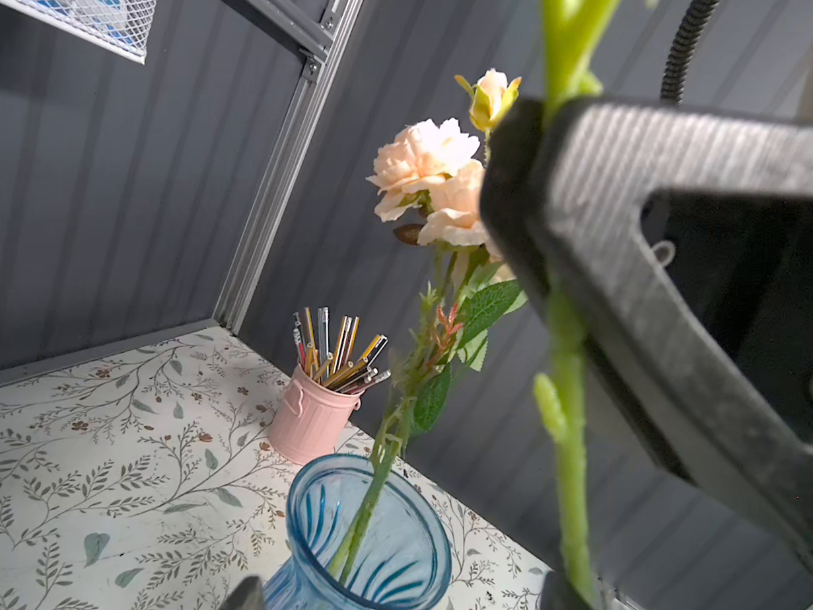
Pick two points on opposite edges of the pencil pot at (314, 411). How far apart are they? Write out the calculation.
Real size ≈ 8.6 cm
Edge pixels: (278, 405), (338, 435)
Size in pixels = sqrt((338 - 278)^2 + (435 - 405)^2) = 67 px
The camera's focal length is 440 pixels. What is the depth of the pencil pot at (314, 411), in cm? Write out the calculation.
Distance = focal length * real size / size in pixels = 440 * 8.6 / 67 = 56.5 cm
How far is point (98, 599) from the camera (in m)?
0.353
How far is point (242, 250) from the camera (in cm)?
78.1
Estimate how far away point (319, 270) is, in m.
0.769
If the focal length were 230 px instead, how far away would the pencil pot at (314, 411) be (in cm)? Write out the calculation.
Distance = focal length * real size / size in pixels = 230 * 8.6 / 67 = 29.5 cm
